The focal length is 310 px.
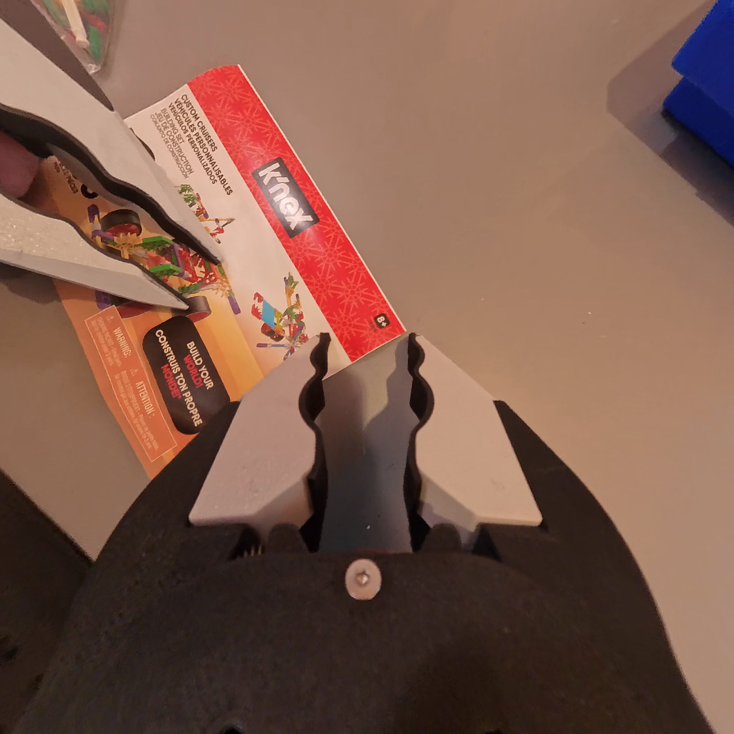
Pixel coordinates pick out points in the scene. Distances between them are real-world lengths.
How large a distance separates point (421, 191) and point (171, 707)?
19.5 centimetres

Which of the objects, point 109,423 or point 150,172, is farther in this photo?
point 109,423

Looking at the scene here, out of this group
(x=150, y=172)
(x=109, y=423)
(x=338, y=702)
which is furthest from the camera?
(x=109, y=423)

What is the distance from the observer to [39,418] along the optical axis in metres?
0.155

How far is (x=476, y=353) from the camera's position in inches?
6.03

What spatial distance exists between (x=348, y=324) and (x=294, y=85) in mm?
146

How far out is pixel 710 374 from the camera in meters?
0.147

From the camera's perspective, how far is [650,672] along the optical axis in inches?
1.71

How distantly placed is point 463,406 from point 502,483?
2.6 cm

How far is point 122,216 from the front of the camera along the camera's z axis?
0.169 metres

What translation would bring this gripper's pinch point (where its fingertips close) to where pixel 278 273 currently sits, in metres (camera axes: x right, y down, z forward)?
(-0.047, -0.034, 0.010)

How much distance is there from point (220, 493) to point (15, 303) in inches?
7.63

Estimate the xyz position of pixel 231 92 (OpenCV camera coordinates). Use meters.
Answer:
(-0.078, -0.159, 0.178)

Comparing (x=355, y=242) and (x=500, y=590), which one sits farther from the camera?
(x=355, y=242)

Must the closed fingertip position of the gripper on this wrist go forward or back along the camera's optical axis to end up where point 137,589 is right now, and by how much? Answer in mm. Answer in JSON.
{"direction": "back", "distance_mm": 101}

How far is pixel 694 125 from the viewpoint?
0.520 feet

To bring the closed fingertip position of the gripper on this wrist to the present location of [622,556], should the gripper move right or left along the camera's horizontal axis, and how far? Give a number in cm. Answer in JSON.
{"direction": "right", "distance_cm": 4.6}

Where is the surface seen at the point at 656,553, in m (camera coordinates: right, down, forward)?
(0.129, 0.083, 0.137)

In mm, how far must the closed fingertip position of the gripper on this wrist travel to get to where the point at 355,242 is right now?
53

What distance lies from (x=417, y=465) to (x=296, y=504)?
29 millimetres

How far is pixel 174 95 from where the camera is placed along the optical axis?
18.0 centimetres

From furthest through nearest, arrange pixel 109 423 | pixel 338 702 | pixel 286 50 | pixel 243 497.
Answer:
pixel 286 50 > pixel 109 423 > pixel 243 497 > pixel 338 702

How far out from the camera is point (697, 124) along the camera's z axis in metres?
0.156

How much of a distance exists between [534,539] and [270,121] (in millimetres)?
226

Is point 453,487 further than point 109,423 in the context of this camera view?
No

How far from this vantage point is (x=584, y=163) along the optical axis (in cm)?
16.5

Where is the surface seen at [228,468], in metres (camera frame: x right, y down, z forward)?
(-0.032, 0.024, 0.072)
